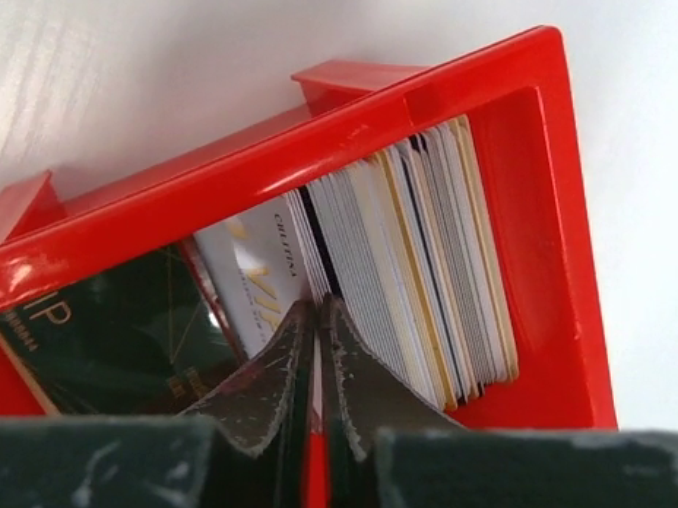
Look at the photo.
- closer to viewer the spot at (379, 202) vs the spot at (257, 426): The spot at (257, 426).
- distance camera to the spot at (275, 345): 11cm.
- the spot at (614, 53)/the spot at (513, 171) closer to camera: The spot at (513, 171).
- the spot at (24, 88) depth (from camera): 15cm.
